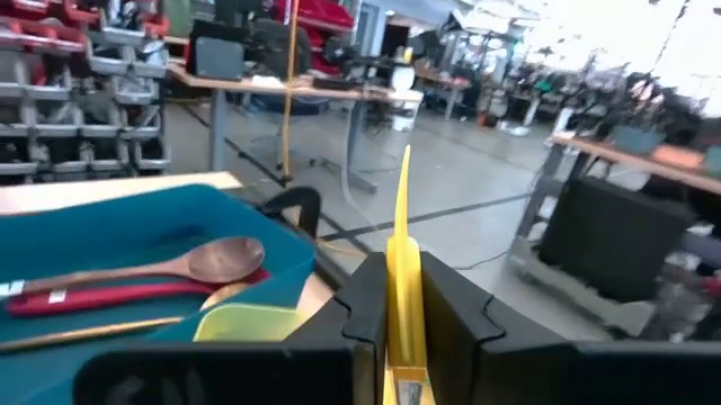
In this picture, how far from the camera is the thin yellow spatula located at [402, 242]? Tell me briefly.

Looks like 9.9 centimeters.

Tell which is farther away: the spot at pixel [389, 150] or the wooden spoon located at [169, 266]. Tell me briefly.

The spot at pixel [389, 150] is more distant.

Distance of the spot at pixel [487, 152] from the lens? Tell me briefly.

Roughly 510.8 centimeters from the viewpoint.

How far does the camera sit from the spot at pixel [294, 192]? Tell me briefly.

That's 49.4 centimeters.

